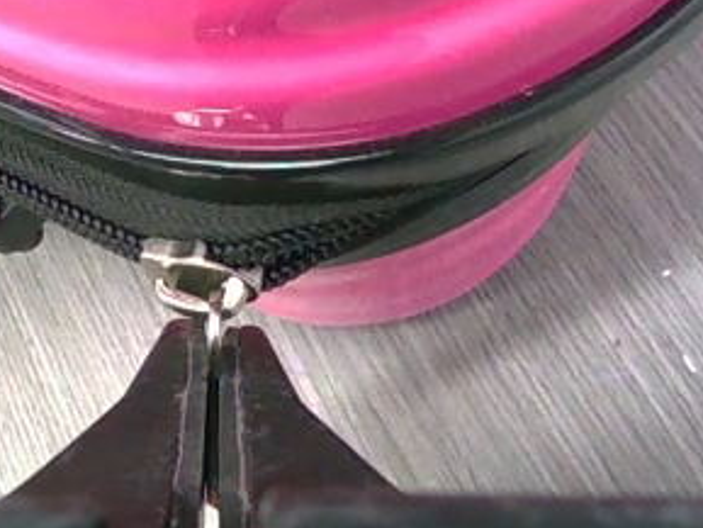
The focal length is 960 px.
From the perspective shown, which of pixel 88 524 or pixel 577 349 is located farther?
pixel 577 349

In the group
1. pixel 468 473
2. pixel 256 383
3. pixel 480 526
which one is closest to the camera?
pixel 480 526

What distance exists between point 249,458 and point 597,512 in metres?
0.058

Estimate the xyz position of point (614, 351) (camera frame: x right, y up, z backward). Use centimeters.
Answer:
(6.1, -2.0, -23.4)

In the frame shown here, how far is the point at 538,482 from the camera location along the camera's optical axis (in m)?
0.229

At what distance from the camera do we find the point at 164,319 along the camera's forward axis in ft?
0.820

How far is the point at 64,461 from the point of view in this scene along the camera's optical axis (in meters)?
0.090

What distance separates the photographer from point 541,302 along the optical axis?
0.784 ft

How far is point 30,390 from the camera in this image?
0.819ft

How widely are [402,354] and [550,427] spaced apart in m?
0.038

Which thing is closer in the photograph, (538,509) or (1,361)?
(538,509)

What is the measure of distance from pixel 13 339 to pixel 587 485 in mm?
151

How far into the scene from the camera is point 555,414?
0.232 meters

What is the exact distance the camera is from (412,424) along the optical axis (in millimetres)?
235

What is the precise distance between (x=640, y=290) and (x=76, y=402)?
0.144m

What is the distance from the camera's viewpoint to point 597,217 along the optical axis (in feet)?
0.794

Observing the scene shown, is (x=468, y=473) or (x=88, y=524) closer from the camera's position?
(x=88, y=524)

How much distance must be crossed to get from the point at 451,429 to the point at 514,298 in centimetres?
3.5

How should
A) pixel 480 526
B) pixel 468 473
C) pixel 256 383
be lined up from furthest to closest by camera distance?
1. pixel 468 473
2. pixel 256 383
3. pixel 480 526

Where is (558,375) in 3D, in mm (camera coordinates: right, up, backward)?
(48, -26, -234)

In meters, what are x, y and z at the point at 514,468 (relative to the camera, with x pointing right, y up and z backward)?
(0.037, -0.047, -0.230)

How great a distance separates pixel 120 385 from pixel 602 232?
12.7 cm

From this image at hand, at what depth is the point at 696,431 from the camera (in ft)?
0.746
